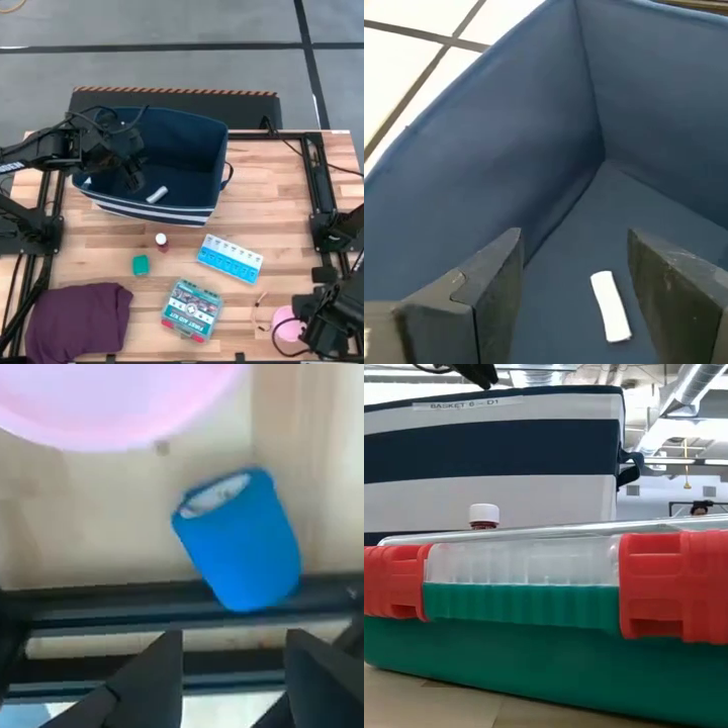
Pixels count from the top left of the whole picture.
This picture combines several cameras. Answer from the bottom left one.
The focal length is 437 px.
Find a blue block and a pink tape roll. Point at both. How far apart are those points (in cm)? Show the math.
Blue block: at (240, 539), depth ≈ 19.4 cm
Pink tape roll: at (84, 382), depth ≈ 10.8 cm
Difference in the image plane ≈ 5.8 cm
Depth difference = 19.4 − 10.8 = 8.6 cm
Total distance = √(difference in the image plane² + depth difference²) = √(5.8² + 8.6²) = 10.4 cm
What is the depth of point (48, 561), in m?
0.24
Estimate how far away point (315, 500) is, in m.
0.22
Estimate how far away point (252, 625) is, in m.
0.25
